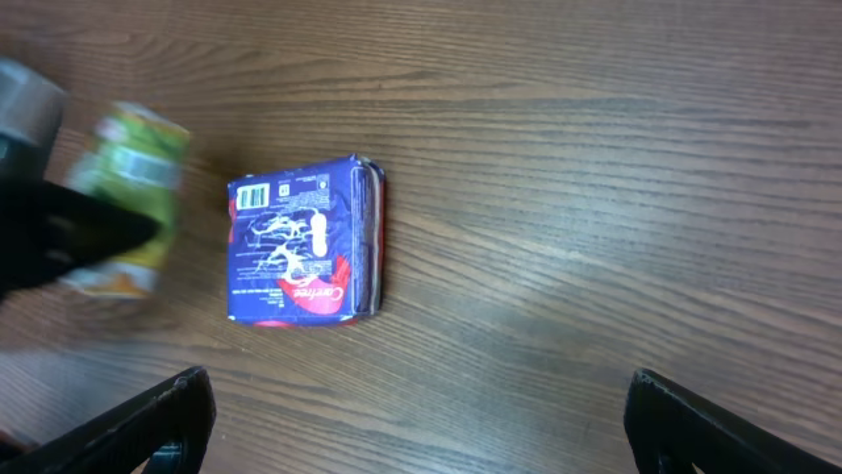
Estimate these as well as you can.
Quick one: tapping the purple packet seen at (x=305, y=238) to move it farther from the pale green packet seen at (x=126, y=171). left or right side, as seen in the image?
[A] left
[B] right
[A]
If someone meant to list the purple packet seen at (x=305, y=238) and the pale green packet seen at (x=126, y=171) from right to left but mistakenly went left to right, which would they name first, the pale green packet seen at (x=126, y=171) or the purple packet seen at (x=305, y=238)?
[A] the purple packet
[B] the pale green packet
[B]
